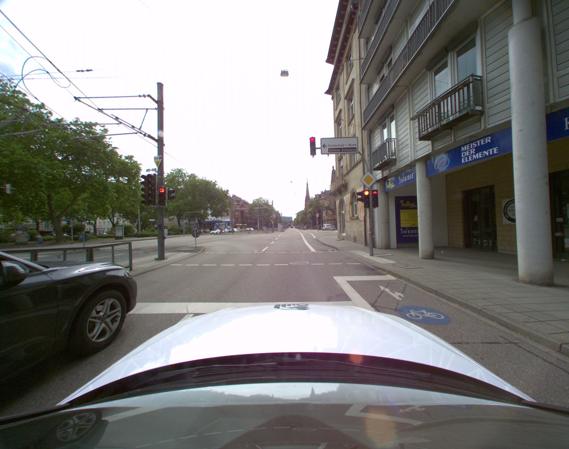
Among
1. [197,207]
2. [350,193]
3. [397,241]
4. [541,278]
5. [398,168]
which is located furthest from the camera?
[197,207]

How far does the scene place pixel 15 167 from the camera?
73.8 ft

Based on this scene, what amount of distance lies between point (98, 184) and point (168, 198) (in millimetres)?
29975

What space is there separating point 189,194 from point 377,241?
69458 mm

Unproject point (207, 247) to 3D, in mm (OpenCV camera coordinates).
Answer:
(-6072, 1774, 15943)

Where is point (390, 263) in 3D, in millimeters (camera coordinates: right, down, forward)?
(3738, 1456, 7829)

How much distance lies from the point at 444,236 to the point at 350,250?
5.38 m

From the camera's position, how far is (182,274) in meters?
6.68

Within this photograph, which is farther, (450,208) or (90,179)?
(90,179)

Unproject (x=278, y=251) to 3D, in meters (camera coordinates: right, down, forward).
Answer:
(-0.60, 1.65, 12.76)

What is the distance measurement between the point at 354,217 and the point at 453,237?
19.5 ft

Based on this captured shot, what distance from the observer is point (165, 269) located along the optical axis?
7.49m

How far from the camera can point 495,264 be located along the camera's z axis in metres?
6.69

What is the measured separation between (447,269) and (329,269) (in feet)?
11.1

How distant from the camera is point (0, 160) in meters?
22.0

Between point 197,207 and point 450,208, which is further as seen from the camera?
point 197,207

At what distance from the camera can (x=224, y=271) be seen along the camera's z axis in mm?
6978

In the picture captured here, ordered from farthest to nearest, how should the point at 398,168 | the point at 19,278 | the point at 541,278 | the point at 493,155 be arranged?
the point at 398,168 > the point at 493,155 > the point at 541,278 > the point at 19,278

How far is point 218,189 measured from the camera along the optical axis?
7232cm

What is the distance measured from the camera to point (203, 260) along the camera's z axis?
9292 mm

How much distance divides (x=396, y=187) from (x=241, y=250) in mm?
9540

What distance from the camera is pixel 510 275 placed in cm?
535

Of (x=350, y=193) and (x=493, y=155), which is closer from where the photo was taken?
(x=493, y=155)
